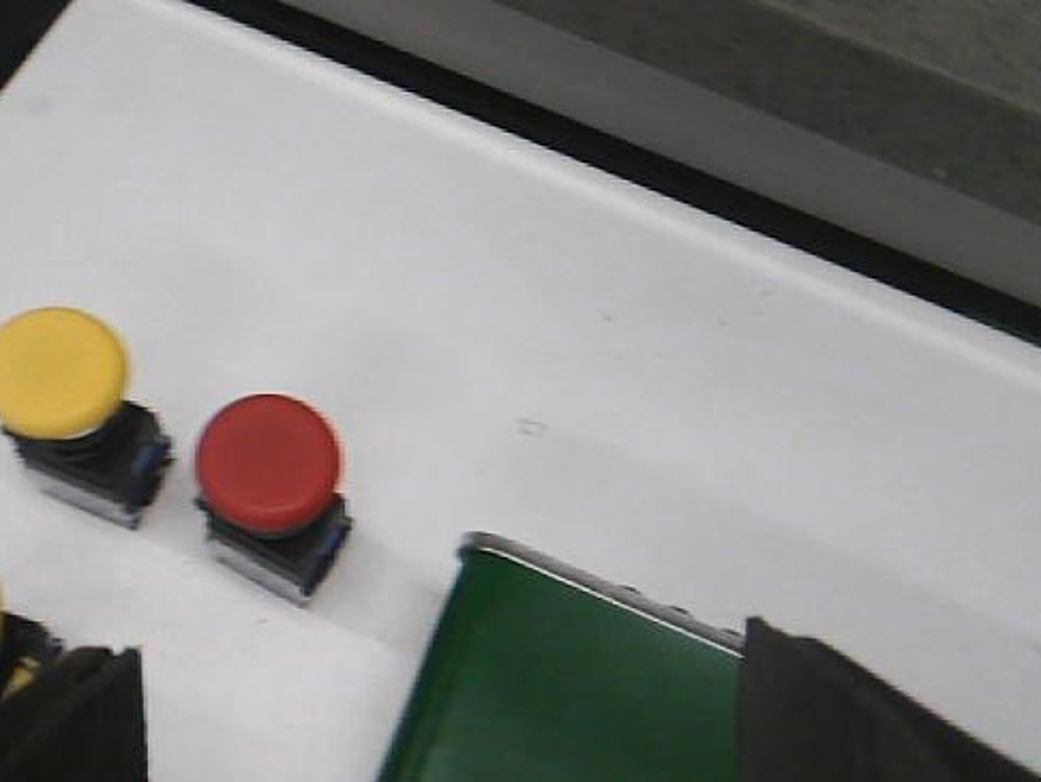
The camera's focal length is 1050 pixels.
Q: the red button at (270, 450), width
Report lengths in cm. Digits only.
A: 3.6
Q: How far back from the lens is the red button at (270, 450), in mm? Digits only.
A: 271
